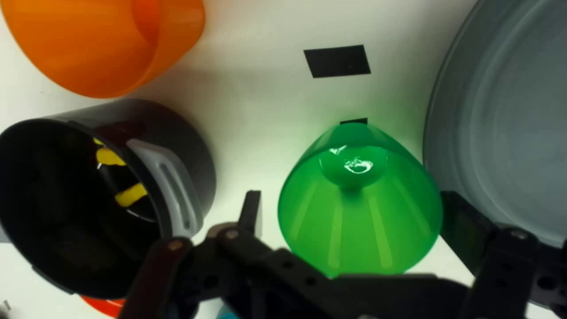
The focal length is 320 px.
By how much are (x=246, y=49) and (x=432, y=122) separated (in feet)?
0.408

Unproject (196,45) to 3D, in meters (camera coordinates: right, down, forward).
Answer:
(-0.060, -0.077, 0.219)

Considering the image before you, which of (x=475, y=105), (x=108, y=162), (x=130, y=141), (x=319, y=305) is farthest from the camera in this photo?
(x=108, y=162)

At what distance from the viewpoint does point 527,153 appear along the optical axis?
207mm

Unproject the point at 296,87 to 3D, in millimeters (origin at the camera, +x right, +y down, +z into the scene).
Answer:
(7, -49, 219)

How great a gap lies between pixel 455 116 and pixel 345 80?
70mm

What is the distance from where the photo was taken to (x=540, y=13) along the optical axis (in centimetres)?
17.5

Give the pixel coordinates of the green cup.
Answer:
(354, 239)

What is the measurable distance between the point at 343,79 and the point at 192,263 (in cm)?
15.1

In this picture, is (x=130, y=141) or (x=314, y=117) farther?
(x=314, y=117)

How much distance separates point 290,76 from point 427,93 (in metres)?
0.088

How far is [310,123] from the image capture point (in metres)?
0.227

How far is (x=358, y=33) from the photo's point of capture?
199 mm

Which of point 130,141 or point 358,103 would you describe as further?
point 358,103

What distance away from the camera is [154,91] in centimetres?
23.7

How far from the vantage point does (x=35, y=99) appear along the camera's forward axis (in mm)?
257

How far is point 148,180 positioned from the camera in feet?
0.533

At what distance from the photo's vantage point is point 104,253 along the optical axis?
22.6 centimetres
